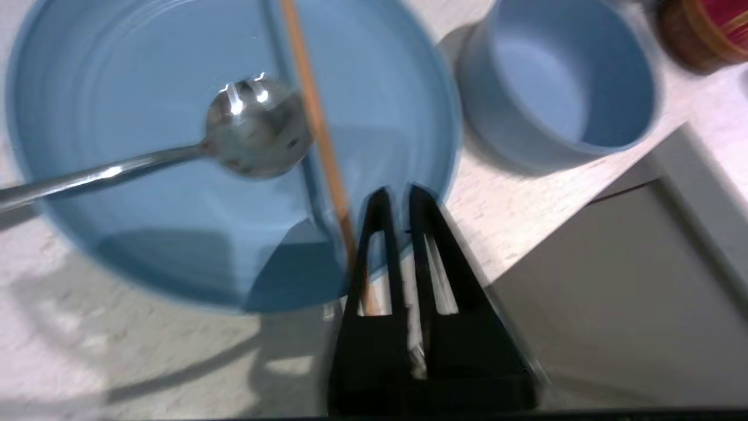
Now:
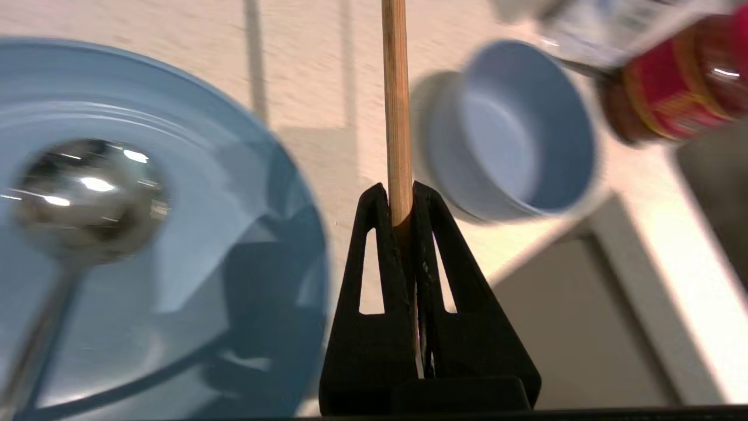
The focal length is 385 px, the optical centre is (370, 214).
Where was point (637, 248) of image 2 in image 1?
[714, 186]
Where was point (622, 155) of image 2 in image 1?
[686, 87]
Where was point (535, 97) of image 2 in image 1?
[575, 35]
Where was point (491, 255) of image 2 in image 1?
[544, 205]
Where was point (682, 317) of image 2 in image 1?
out of view
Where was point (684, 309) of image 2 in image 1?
out of view
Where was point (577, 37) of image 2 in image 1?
out of view
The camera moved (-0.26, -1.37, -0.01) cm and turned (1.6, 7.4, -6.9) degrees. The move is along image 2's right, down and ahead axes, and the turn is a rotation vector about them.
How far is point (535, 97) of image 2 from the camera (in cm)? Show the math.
In image 1: (575, 35)
Lens distortion: small
Without the rotation = (575, 35) rotated by (-1.6, -7.4, 6.9) degrees = (531, 79)
Shift in y = 79 - 97 = -18 px
Pixels from centre = 79 - 214 = -135 px
Depth = (focal length * move down - pixels from centre * move ahead) / shift = (385 * (-1.37) - (-135) * (-0.01)) / (-18) = (-527.45 - 1.35) / (-18) = -528.8 / (-18) = 29.4 cm
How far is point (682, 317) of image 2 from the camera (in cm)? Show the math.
In image 1: out of view, so can't triangulate
Depth ~ 37.1 cm
